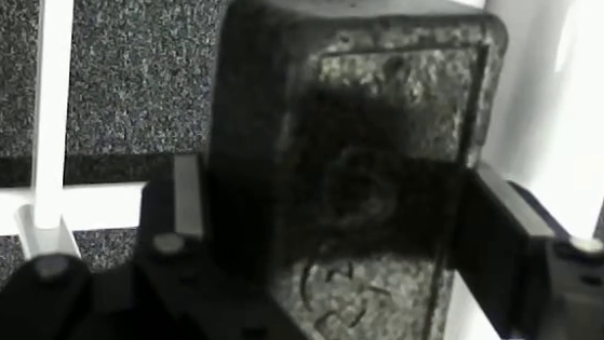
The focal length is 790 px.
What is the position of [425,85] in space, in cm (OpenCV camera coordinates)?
(2.3, -1.6, 15.1)

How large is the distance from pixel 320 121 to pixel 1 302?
6.5 cm

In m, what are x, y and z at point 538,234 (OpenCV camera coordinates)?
(0.039, 0.011, 0.141)

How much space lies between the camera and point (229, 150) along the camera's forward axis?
0.502 feet

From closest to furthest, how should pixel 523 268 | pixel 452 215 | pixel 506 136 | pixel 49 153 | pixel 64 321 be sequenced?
pixel 64 321 < pixel 523 268 < pixel 452 215 < pixel 506 136 < pixel 49 153

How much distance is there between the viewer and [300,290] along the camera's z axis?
15.7 centimetres

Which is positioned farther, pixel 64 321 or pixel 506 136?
pixel 506 136

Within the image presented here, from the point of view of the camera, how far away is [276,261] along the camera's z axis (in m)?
0.152

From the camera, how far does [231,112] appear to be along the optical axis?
0.496 feet

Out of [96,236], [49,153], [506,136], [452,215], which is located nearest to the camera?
[452,215]

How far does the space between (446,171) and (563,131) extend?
0.042 metres

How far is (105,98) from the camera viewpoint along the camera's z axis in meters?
0.884

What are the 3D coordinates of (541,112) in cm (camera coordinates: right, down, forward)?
(5.4, -1.4, 18.8)

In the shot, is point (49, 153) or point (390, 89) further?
point (49, 153)

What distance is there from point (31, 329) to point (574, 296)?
7.5 cm

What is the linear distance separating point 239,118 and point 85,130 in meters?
0.781

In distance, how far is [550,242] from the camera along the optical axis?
0.453 feet

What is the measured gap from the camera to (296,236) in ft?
0.496

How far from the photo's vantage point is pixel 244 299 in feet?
0.349

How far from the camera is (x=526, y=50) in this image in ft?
0.618

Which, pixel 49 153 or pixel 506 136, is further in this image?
pixel 49 153

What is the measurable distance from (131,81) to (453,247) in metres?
0.765

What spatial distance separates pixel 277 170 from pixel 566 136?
0.258 feet
